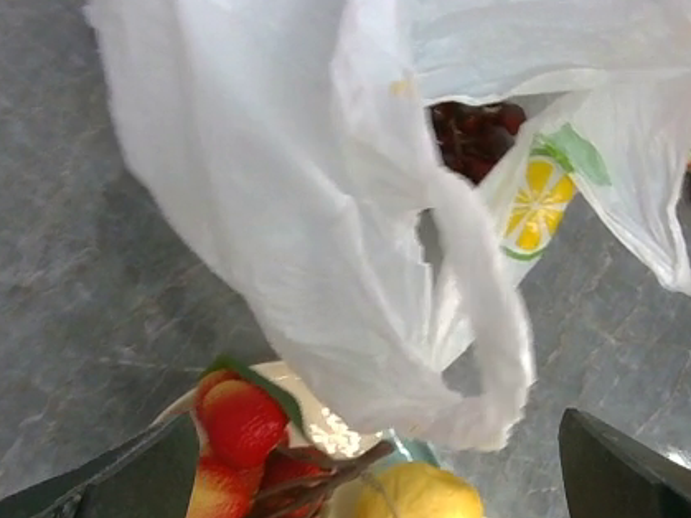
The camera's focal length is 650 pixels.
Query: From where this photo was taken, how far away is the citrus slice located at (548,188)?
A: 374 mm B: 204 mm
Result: A: 374 mm
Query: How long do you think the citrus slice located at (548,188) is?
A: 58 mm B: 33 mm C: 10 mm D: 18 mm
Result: A: 58 mm
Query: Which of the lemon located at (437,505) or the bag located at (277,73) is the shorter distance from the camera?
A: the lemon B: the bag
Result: B: the bag
